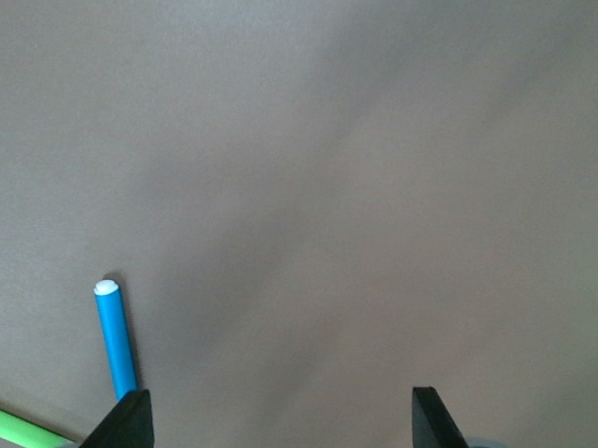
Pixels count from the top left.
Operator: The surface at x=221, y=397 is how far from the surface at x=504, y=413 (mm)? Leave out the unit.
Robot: 258
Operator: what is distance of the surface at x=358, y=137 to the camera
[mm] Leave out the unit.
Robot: 294
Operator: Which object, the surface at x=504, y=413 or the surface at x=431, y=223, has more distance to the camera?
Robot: surface at x=504, y=413
